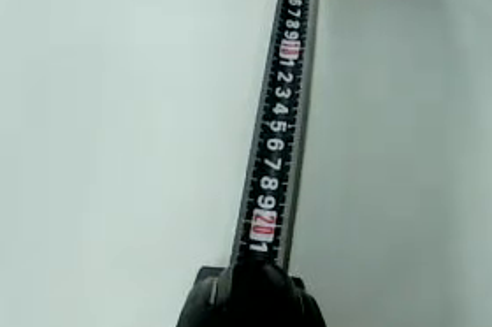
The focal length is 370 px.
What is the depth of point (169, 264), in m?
0.175
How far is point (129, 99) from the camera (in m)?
0.204
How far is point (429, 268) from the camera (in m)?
0.175
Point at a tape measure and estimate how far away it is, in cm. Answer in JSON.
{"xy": [264, 234], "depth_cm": 17.8}
